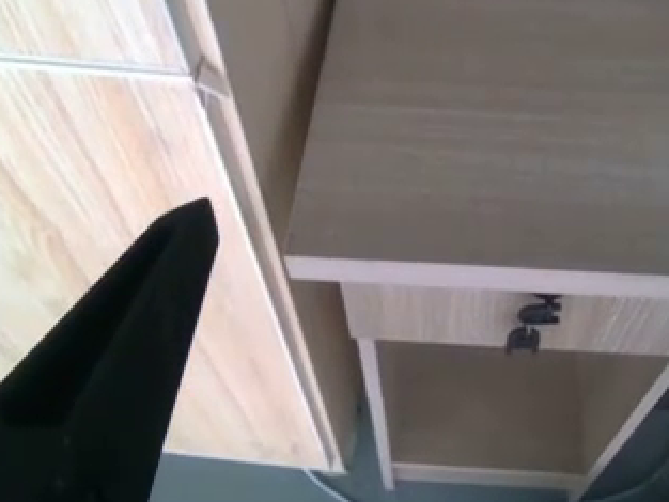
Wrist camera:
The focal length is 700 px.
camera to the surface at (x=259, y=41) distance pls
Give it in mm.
~466 mm
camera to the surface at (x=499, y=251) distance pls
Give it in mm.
~442 mm
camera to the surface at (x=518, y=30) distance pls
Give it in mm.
~554 mm
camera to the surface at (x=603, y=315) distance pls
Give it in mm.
~498 mm
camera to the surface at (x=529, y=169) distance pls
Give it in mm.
~475 mm
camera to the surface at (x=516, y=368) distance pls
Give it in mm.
~1024 mm
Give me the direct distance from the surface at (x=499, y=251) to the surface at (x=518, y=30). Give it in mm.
~212 mm
